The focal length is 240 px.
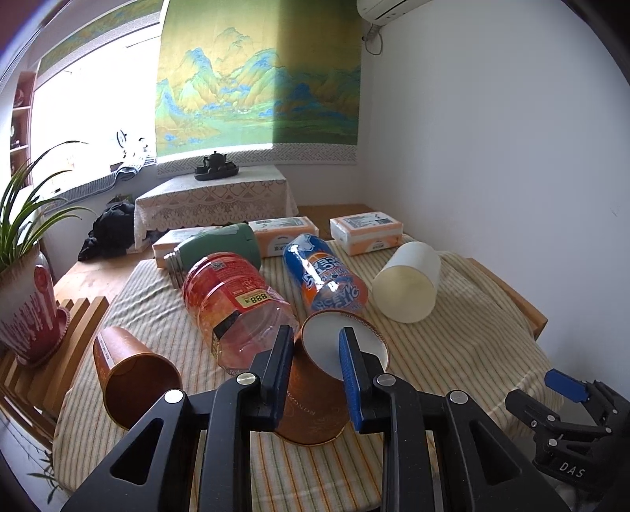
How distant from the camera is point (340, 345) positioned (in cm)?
11.9

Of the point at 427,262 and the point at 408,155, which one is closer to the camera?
the point at 427,262

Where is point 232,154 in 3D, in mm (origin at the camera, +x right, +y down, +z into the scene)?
(-571, -774, 1455)

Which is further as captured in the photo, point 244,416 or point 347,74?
point 347,74

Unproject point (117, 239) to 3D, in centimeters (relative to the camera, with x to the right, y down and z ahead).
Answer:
(-109.0, -15.3, 98.8)

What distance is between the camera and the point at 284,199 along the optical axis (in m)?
1.005

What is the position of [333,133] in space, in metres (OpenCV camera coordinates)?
(0.125, -0.963, 1.547)

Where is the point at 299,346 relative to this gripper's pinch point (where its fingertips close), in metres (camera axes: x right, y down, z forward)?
(-0.009, 0.006, -0.010)

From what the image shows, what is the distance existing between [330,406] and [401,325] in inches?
6.89

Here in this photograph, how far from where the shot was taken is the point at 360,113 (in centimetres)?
150.0

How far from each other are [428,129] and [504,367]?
119.4cm

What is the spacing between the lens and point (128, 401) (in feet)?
0.473

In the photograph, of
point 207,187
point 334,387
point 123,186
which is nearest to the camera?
point 334,387

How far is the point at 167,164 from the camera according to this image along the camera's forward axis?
1.329m

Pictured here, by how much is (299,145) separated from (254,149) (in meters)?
0.319

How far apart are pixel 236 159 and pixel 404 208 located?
1.149 meters

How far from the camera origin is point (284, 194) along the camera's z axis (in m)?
0.994

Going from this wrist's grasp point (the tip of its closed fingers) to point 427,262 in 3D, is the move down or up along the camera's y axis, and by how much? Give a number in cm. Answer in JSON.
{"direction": "up", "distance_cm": 4.1}

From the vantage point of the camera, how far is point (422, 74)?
885 mm

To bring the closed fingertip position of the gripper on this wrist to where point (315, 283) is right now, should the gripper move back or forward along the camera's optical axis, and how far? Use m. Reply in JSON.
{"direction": "forward", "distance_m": 0.113}

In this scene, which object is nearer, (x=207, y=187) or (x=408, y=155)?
(x=207, y=187)

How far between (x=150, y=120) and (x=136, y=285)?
5.276 ft

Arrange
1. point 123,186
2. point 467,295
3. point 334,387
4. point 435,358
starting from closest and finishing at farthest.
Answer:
point 334,387
point 435,358
point 467,295
point 123,186

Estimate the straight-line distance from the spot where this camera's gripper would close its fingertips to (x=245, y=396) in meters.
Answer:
0.066

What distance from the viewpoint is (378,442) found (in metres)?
0.146

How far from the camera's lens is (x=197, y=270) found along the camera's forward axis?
20.5 centimetres
